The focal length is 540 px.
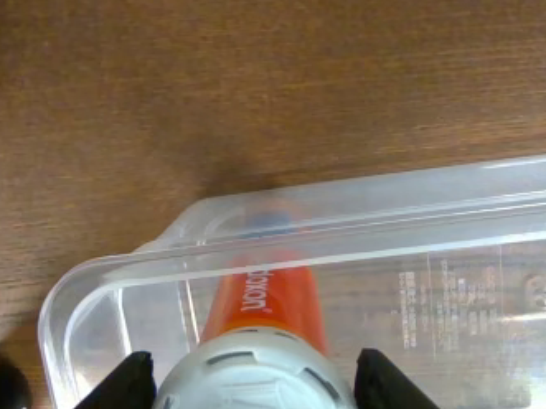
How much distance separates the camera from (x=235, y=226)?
21.2 cm

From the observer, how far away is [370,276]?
8.87 inches

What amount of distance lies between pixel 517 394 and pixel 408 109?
0.134 metres

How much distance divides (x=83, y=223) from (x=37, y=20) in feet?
0.277

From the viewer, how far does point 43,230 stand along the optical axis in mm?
229

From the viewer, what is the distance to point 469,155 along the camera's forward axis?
0.698 feet

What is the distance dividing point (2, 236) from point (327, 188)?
0.466 ft

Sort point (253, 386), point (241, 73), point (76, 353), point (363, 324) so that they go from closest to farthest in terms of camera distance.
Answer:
point (253, 386), point (76, 353), point (241, 73), point (363, 324)

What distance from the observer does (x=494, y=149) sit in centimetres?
21.2

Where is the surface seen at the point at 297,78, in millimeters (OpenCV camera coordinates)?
(9, -49, 208)

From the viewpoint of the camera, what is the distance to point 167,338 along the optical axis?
23.7 cm

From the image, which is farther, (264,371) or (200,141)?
(200,141)

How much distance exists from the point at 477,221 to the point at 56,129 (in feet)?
0.558

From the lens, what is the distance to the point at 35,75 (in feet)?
0.697

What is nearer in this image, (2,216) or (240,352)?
(240,352)

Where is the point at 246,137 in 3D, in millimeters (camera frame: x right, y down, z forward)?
(-11, -27, 215)

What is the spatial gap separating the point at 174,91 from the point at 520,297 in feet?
0.542

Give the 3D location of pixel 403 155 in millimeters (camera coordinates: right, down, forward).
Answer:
(52, -20, 214)

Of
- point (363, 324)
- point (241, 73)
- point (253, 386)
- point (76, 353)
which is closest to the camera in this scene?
point (253, 386)

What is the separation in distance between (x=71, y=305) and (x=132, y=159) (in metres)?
0.100

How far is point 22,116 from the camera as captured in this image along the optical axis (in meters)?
0.217

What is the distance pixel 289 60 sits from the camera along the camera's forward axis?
0.678 ft

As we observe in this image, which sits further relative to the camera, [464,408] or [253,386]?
[464,408]
